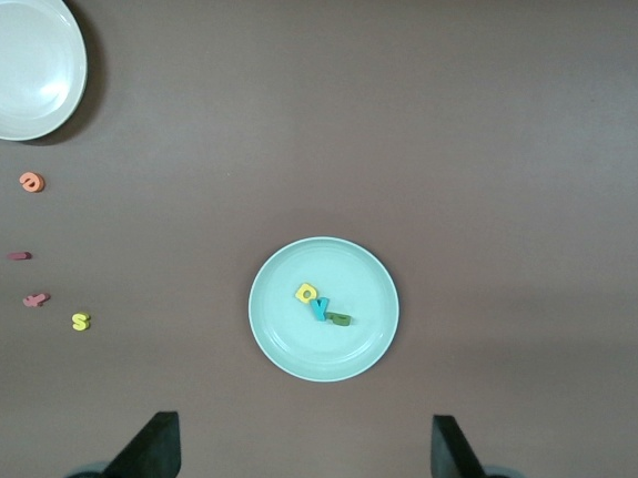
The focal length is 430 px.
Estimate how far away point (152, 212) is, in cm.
58.1
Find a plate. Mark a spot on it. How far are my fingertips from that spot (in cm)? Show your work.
Where the fingertips would meet: pixel (309, 424), depth ≈ 16.4 cm
Plate: pixel (324, 352), depth ≈ 60.1 cm
Ahead = object depth − fingertip depth = 60.1 − 16.4 = 43.7 cm
Right of the fingertips ≈ -0.8 cm
Down from the fingertips ≈ 5.8 cm
Straight-line distance = √(ahead² + right² + down²) = √(43.7² + (-0.8)² + 5.8²) = 44.1 cm
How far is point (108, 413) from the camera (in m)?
0.638
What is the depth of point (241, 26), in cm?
53.4
